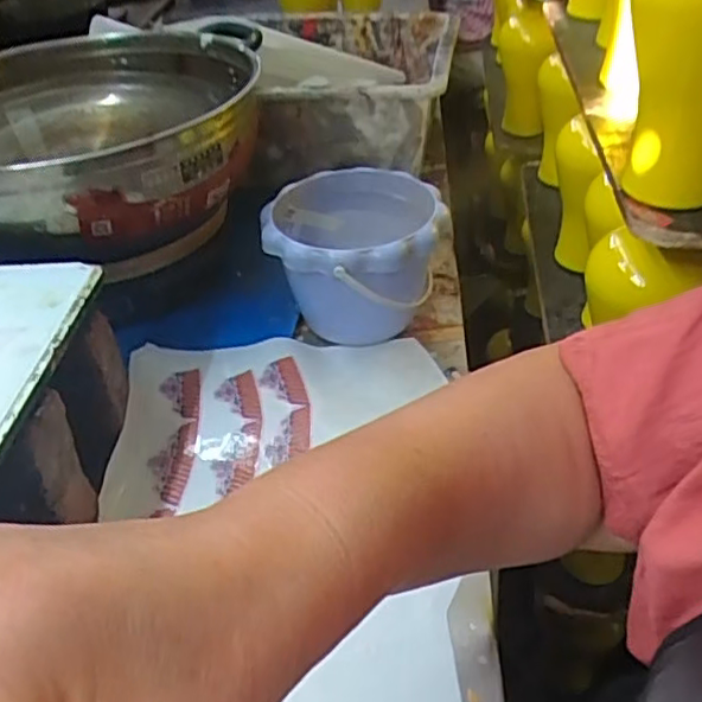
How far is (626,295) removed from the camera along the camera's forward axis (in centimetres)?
58.4

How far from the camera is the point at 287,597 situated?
17.7 centimetres

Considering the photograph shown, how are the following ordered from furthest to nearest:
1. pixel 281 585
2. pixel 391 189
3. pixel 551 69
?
pixel 551 69, pixel 391 189, pixel 281 585

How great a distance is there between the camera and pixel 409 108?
2.679ft

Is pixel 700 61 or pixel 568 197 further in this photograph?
pixel 568 197

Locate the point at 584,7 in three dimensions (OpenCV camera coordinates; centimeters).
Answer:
(25.9, -38.2, 82.0)

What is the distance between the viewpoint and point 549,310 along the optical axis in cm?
81.4

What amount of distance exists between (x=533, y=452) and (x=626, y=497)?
0.051 meters

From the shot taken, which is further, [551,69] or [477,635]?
[551,69]

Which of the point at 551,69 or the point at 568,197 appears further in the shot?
the point at 551,69

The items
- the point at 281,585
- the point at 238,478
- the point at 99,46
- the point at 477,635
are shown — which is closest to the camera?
the point at 281,585

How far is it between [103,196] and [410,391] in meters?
0.294

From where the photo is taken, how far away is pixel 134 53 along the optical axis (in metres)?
0.844

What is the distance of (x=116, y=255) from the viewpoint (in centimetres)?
62.2

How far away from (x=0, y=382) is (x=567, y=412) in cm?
33.0

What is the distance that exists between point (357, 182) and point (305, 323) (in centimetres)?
14.2

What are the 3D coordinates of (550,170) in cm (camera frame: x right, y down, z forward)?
(28.2, -25.5, 103.9)

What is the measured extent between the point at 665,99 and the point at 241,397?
15.12 inches

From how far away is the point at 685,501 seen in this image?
0.269 metres

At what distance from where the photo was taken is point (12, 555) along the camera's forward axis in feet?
0.497

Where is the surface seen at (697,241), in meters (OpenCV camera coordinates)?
(0.227, -0.072, 0.481)

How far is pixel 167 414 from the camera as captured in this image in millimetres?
611

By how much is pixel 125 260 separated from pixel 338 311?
0.627ft
